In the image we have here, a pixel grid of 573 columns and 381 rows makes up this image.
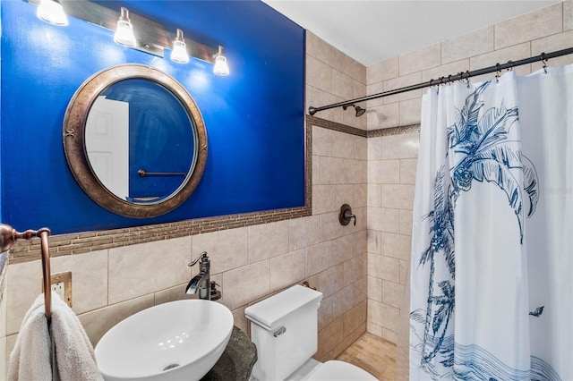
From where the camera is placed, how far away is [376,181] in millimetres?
2498

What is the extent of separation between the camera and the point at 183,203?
1.28 meters

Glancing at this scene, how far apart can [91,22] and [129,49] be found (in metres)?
0.14

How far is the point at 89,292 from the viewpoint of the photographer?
3.31 ft

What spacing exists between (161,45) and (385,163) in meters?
2.03

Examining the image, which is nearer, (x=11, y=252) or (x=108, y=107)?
(x=11, y=252)

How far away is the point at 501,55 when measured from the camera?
1.87 m

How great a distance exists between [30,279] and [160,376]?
0.60m

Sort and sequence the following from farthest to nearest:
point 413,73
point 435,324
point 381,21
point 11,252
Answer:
1. point 413,73
2. point 381,21
3. point 435,324
4. point 11,252

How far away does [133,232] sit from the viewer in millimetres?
1118

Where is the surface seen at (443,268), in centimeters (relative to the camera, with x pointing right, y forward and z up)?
(82, 132, -41)

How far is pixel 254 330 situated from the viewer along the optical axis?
145 centimetres

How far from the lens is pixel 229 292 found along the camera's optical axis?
145 centimetres

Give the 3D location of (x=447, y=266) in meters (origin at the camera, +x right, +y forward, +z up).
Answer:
(0.84, 1.32, -0.40)

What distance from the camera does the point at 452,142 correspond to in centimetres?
130

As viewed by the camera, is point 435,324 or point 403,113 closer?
point 435,324

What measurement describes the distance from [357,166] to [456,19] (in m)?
1.30

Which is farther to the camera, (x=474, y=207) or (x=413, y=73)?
(x=413, y=73)

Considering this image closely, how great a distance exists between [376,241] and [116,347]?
2181mm

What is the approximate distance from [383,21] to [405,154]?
1.09 metres

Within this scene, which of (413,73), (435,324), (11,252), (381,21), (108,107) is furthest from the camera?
(413,73)

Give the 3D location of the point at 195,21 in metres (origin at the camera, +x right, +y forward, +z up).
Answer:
(-0.48, 1.33, 0.89)

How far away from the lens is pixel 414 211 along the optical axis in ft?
4.67
